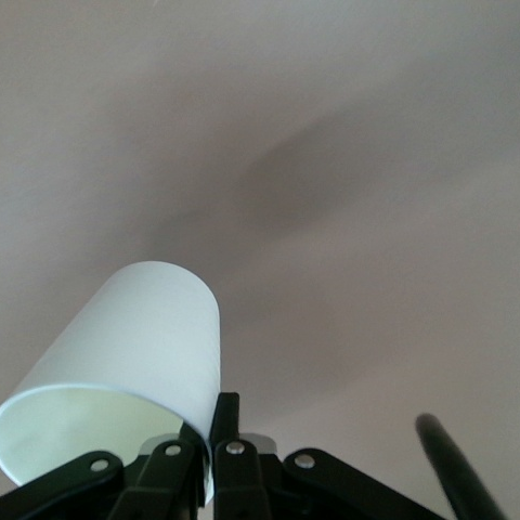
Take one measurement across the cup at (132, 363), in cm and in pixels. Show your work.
True size ≈ 7.0 cm
Edges: (18, 386), (220, 346)
Apparent size = √((220 − 18)² + (386 − 346)²) = 206 px
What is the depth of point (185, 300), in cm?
16.1
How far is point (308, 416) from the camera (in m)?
0.352
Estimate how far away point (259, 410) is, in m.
0.353
